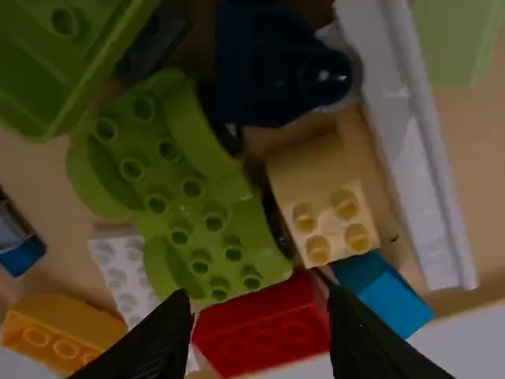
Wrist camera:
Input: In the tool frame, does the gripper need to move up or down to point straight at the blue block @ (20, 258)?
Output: down
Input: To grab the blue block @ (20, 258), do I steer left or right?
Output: left
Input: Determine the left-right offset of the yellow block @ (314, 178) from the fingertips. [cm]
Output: right by 2.0 cm
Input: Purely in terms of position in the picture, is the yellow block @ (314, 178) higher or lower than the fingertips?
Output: higher
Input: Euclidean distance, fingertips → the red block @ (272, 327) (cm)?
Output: 5.5 cm
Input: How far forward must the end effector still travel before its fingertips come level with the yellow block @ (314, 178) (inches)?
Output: 1.5 in
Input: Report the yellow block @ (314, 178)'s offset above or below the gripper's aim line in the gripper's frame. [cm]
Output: up by 2.6 cm
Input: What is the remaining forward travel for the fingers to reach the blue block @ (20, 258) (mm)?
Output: 49 mm
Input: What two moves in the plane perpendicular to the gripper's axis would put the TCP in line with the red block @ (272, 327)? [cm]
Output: right by 0.6 cm, down by 4.6 cm
